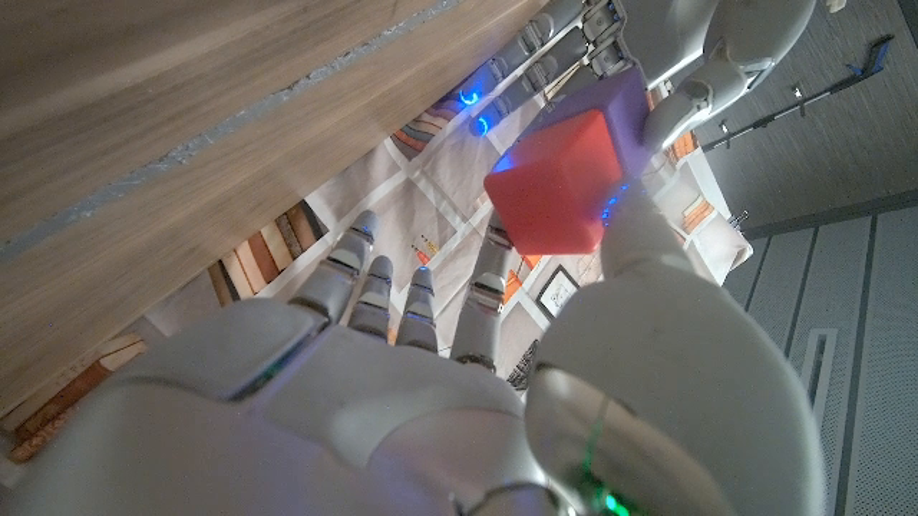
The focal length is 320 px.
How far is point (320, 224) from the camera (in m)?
0.52
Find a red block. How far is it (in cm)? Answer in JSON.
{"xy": [552, 179], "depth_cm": 12.5}
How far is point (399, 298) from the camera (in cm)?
55.1
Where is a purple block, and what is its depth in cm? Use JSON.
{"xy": [617, 95], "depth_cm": 13.6}
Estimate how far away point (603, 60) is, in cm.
21.3
